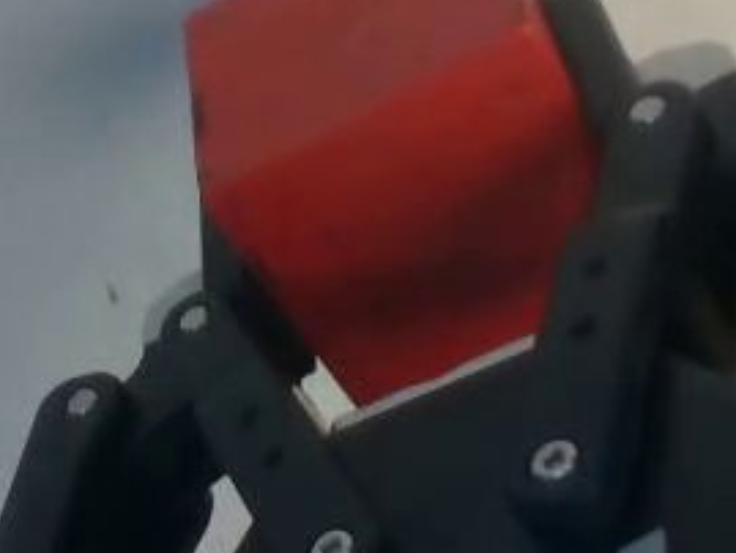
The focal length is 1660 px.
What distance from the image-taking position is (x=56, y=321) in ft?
1.20

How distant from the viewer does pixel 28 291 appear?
36.1 cm

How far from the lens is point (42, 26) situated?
1.064ft

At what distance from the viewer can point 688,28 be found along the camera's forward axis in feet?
1.14

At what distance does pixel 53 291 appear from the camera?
1.187ft

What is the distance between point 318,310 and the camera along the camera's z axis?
0.680ft

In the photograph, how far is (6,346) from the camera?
1.210 ft

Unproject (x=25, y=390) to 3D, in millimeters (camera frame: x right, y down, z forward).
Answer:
(-79, 26, 377)

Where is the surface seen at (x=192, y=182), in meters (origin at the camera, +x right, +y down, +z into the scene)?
(-0.037, -0.020, 0.351)

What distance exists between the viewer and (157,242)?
35.8 cm
